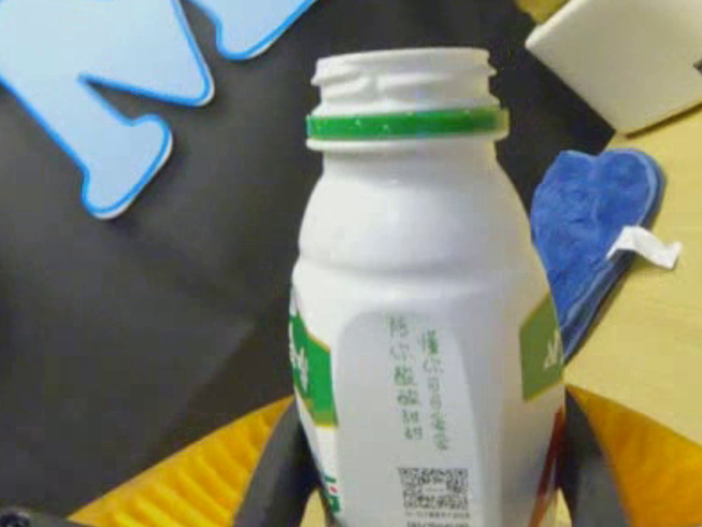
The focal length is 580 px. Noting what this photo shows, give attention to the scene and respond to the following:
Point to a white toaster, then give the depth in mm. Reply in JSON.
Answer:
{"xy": [658, 16], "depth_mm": 356}

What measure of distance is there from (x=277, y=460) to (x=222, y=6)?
55.2 cm

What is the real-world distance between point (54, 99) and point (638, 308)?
579 mm

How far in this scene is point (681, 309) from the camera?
0.29 m

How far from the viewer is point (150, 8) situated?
0.52 meters

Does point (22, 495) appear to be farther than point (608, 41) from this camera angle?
Yes

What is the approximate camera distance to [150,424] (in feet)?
1.81

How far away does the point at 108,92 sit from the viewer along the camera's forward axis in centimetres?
52.9

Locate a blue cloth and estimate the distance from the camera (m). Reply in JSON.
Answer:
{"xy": [593, 213], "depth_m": 0.414}

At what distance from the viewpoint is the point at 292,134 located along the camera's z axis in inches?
21.34

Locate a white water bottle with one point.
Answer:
(417, 302)

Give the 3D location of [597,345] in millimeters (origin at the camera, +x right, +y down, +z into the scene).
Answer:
(157, 67, 346)

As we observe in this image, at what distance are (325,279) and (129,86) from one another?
1.723 ft

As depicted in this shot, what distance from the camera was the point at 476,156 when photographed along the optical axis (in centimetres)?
9.3

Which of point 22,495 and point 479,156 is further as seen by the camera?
point 22,495

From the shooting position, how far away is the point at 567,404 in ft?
0.42

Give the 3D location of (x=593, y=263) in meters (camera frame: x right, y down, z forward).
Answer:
(0.168, 0.005, 0.373)

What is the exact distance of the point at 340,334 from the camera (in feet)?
0.32

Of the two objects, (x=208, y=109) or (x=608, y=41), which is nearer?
(x=608, y=41)

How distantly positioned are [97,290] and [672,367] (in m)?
0.50
